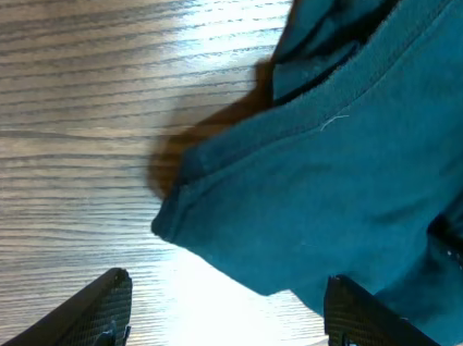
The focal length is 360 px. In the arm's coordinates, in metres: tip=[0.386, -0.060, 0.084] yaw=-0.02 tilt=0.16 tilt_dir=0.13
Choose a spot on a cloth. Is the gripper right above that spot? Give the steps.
Cloth: at (427, 73)
Going straight down, the gripper lands at: (204, 174)
Gap right in the image ≈ 0.102 m
Gap up in the image ≈ 0.042 m
Image right, in the arm's axes = (cos(yaw), sin(yaw)) = (cos(-0.02), sin(-0.02)) = (1.000, -0.020)
Image up, in the arm's axes = (-sin(yaw), cos(yaw)) = (0.020, 1.000)
Move = gap right × image right + gap up × image up = 0.102 × (1.000, -0.020) + 0.042 × (0.020, 1.000) = (0.103, 0.040) m
Goal = tip + move = (0.386, -0.060) + (0.103, 0.040) = (0.489, -0.020) m
Distance to move = √(0.103² + 0.040²) = 0.110 m
Lined up (within 0.02 m)? 0.110 ≥ 0.02, so no
